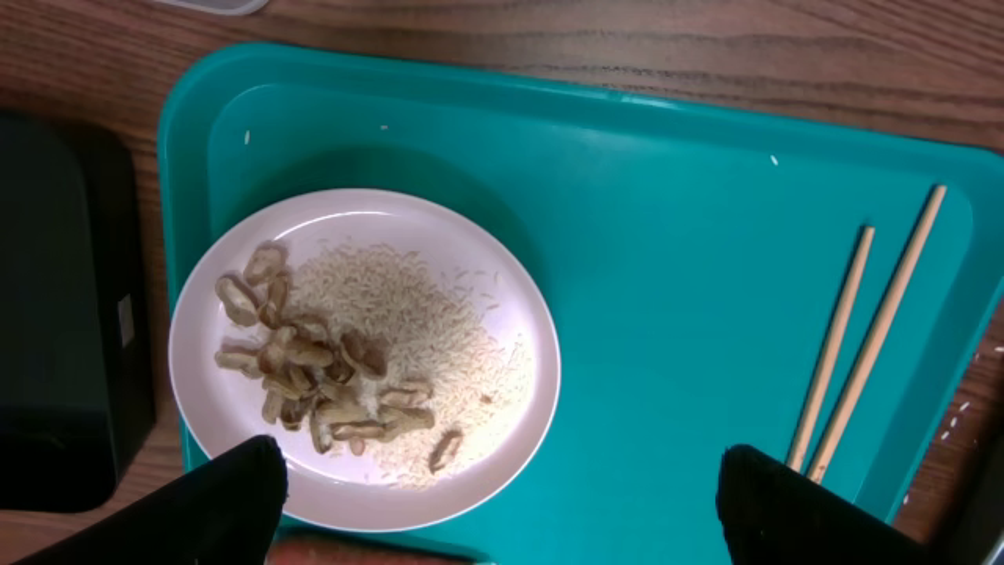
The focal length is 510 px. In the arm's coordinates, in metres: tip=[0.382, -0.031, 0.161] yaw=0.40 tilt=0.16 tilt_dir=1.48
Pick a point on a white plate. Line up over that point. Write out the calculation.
White plate: pixel (319, 220)
Spot straight below the gripper: (478, 251)
Offset right in the picture ≈ -0.074 m
Offset up in the picture ≈ 0.016 m
Picture right, in the arm's axes = (cos(yaw), sin(yaw)) = (cos(0.40), sin(0.40)) = (0.921, 0.389)
Picture up, in the arm's axes = (-sin(yaw), cos(yaw)) = (-0.389, 0.921)
Move = offset right × picture right + offset up × picture up = -0.074 × (0.921, 0.389) + 0.016 × (-0.389, 0.921) = (-0.074, -0.014) m
New position = tip + move = (0.382, -0.031) + (-0.074, -0.014) = (0.308, -0.045) m
Length of the move = √((-0.074)² + (-0.014)²) = 0.075 m
Lined up before moving (within 0.02 m)? 0.075 ≥ 0.02, so no
